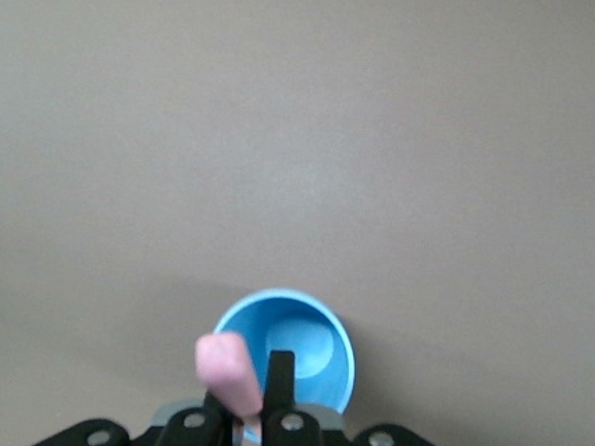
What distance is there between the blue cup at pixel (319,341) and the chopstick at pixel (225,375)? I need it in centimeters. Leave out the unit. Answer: 26.6
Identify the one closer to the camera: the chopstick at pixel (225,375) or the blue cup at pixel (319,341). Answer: chopstick
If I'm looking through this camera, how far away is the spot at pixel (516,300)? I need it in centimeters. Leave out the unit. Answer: 37.5
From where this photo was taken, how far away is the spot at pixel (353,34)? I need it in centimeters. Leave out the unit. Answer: 39.9
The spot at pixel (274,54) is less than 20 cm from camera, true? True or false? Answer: false
